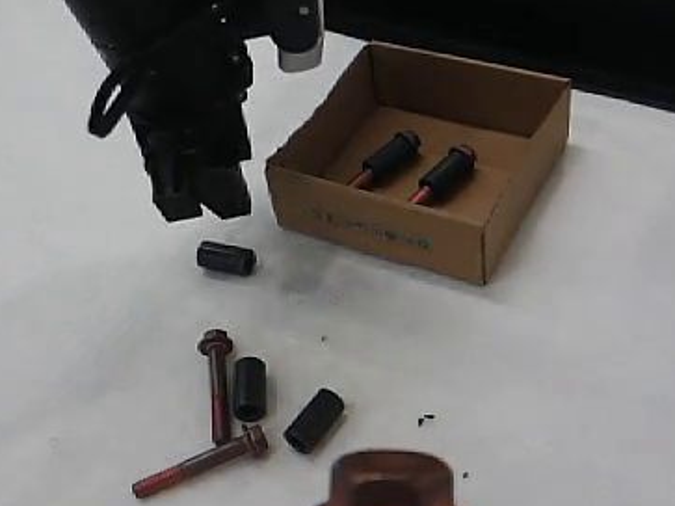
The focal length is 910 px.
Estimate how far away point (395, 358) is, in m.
0.520
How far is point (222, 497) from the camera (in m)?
0.474
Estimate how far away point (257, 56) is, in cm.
71.5
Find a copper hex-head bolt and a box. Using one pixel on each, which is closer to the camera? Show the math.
Copper hex-head bolt: pixel (214, 346), depth ≈ 52.3 cm
Box: pixel (504, 110), depth ≈ 61.6 cm
Comparison: 52.3 < 61.6
Closer: copper hex-head bolt
